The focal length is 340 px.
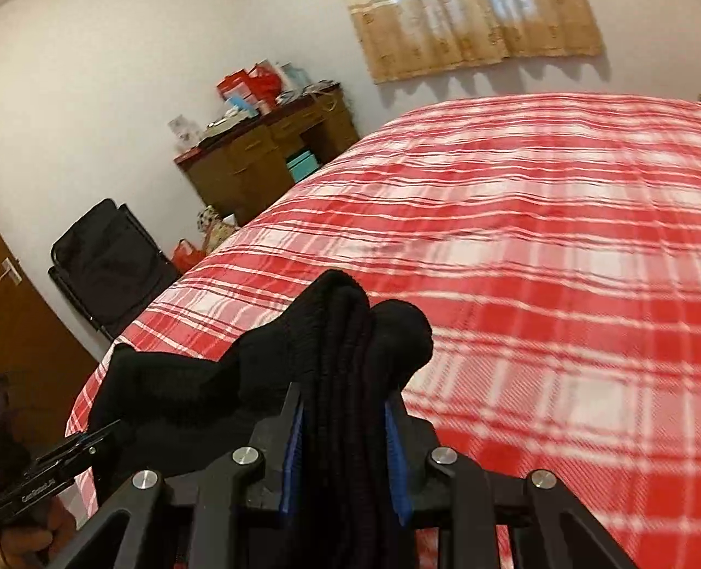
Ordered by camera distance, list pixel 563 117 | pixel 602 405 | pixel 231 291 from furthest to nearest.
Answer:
pixel 563 117, pixel 231 291, pixel 602 405

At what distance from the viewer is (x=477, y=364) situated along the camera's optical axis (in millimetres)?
248

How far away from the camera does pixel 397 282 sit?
36.7cm

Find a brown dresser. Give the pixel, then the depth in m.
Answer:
(271, 157), 1.936 m

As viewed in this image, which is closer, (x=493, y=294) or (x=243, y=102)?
(x=493, y=294)

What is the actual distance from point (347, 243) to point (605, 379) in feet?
1.213

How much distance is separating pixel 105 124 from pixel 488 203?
2.246 metres

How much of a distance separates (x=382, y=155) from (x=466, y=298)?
22.69 inches

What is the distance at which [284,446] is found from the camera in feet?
0.262

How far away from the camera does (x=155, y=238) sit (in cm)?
186.9

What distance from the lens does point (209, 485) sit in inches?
2.41

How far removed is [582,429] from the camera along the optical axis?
172mm

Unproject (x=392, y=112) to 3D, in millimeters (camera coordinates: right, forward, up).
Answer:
(302, 2139, 1215)

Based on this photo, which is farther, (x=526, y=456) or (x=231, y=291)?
(x=231, y=291)

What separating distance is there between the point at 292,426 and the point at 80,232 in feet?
6.701

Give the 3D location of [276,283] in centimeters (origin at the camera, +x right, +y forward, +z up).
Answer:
(-10.2, 45.5, 0.2)

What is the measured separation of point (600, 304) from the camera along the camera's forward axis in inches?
9.50

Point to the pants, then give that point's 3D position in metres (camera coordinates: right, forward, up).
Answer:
(353, 343), at (0.001, 0.125, -0.022)

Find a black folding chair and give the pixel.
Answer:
[107,261]

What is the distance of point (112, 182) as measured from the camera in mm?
1623
